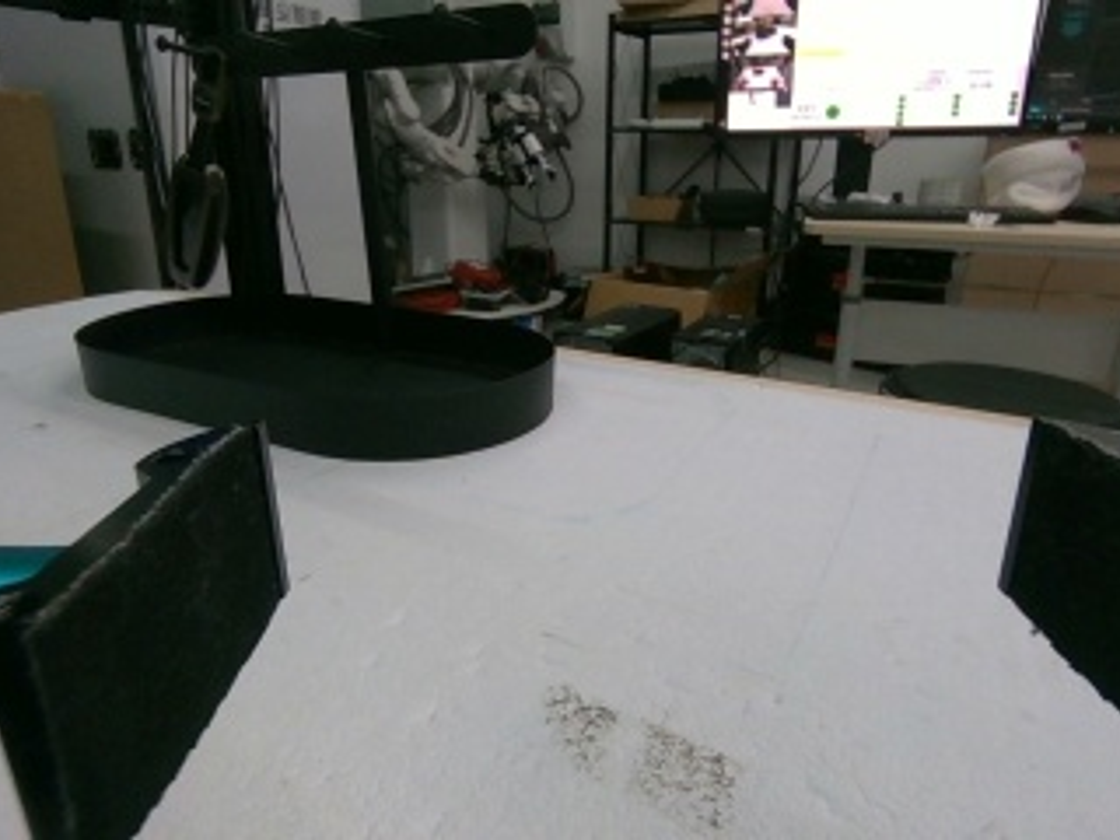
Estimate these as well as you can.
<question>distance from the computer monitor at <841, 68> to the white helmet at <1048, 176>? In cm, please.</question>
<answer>Straight line: 45 cm.</answer>
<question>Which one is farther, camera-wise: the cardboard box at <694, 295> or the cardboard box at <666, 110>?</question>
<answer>I'd go with the cardboard box at <666, 110>.</answer>
